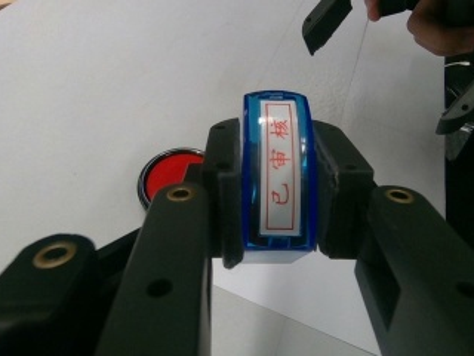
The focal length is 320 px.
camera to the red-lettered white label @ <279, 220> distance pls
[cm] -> approx. 9.8 centimeters
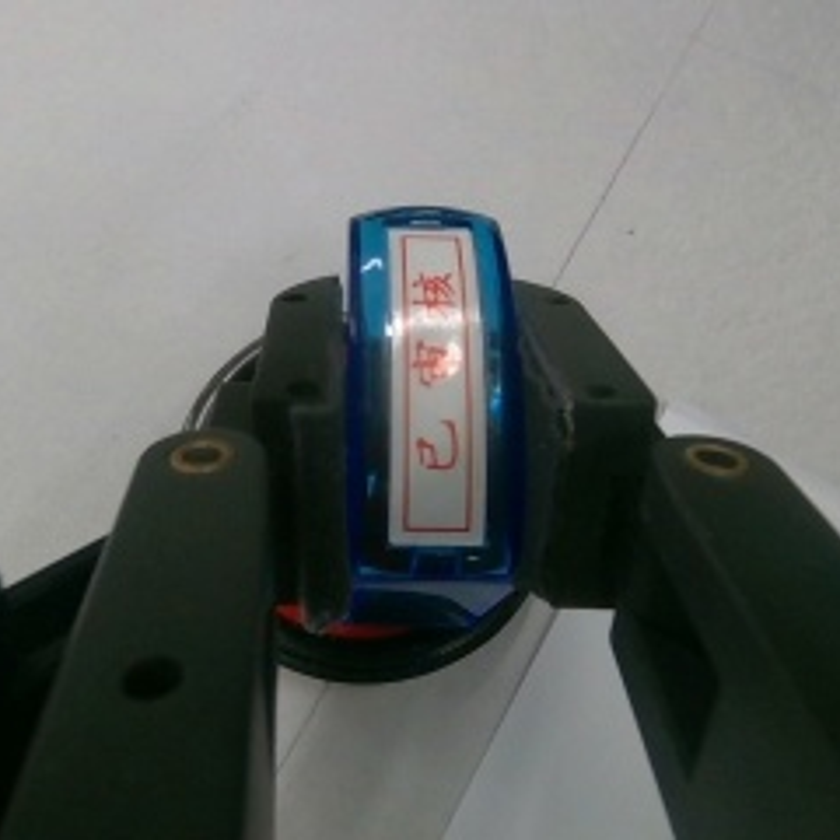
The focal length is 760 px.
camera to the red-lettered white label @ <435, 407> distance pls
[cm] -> approx. 9.6 centimeters
